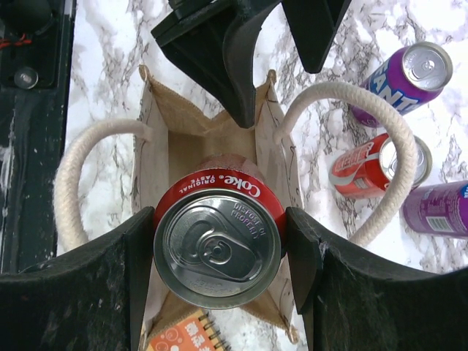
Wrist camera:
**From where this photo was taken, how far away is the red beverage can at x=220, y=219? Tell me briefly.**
The red beverage can at x=220, y=219 sits about 11.9 cm away.

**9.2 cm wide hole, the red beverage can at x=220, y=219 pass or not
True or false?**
true

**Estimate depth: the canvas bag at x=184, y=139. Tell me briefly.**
The canvas bag at x=184, y=139 sits about 38.2 cm away.

